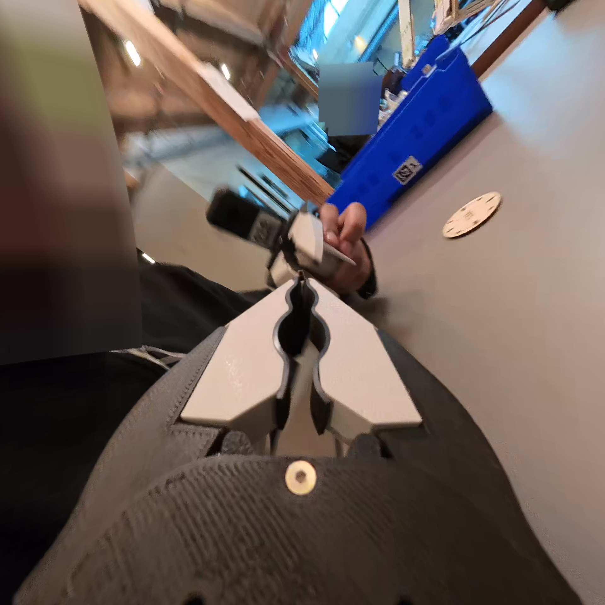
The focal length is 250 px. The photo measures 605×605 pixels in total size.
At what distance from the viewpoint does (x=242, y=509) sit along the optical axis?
4.5 cm

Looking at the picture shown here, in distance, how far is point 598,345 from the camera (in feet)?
0.36

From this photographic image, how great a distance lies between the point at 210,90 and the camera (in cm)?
164.3

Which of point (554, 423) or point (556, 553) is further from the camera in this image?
point (554, 423)

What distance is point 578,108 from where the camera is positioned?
8.75 inches

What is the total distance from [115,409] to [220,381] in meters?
0.27

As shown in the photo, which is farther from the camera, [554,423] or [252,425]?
[554,423]

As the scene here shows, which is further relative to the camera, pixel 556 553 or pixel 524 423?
pixel 524 423

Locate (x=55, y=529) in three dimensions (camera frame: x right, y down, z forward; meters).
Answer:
(-0.202, 0.186, 0.208)

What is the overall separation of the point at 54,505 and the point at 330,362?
11.58 inches

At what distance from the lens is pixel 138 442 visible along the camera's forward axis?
0.194 feet

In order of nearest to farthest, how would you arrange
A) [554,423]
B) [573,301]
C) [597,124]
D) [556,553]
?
1. [556,553]
2. [554,423]
3. [573,301]
4. [597,124]

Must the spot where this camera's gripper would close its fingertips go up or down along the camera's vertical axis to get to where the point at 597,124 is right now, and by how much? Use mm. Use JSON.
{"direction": "up", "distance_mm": 120}

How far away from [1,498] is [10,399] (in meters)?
0.08

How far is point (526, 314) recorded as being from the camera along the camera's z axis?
145 millimetres

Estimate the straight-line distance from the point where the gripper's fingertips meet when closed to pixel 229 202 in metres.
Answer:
0.16

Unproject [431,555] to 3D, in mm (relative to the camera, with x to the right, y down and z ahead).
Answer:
(21, 41, 41)

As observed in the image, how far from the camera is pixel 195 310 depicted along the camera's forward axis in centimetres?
40.2

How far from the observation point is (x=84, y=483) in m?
0.23

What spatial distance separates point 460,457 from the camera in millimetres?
57

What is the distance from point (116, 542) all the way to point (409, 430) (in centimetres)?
6.1

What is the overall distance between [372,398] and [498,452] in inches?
3.70

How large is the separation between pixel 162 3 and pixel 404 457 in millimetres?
4319

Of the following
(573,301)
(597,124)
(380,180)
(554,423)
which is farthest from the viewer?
(380,180)

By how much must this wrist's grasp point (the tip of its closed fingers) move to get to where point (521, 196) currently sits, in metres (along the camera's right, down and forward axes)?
(0.181, -0.073, 0.057)

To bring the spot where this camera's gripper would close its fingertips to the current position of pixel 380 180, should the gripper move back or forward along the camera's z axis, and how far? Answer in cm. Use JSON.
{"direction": "forward", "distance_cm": 31.2}

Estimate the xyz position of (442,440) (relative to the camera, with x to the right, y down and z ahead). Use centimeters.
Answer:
(3.3, 3.3, 6.0)
